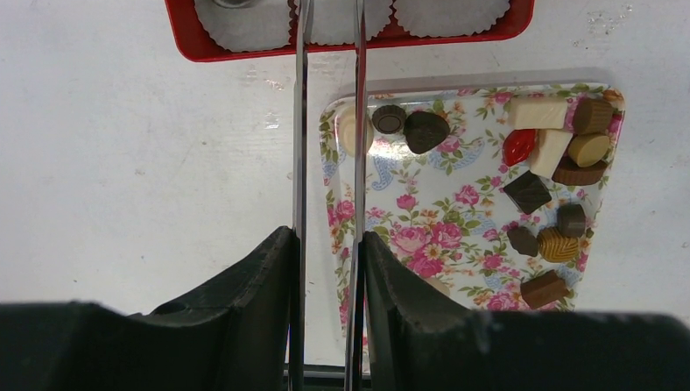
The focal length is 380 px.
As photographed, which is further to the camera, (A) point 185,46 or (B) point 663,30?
(B) point 663,30

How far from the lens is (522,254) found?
13.12 inches

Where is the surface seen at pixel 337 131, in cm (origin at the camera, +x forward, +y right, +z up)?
(29.0, -0.6, 4.9)

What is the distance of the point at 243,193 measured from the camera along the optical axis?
33.5 cm

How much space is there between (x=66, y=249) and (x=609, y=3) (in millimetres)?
513

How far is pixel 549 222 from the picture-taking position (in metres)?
0.316

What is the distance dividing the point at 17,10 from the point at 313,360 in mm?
417

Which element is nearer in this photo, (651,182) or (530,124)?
(530,124)

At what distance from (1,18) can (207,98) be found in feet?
0.533

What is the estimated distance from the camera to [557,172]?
0.277 m

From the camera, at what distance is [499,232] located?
0.325 metres

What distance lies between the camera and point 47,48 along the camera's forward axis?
289 millimetres

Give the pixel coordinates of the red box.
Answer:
(235, 52)

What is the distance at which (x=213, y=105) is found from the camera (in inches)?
11.77

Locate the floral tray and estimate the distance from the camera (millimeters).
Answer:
[411,216], 326 millimeters

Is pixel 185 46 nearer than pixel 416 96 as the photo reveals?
Yes

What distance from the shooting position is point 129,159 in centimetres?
32.9

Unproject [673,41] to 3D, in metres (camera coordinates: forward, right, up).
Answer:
(0.249, 0.217, 0.101)

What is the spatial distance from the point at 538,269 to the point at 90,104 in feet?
1.344
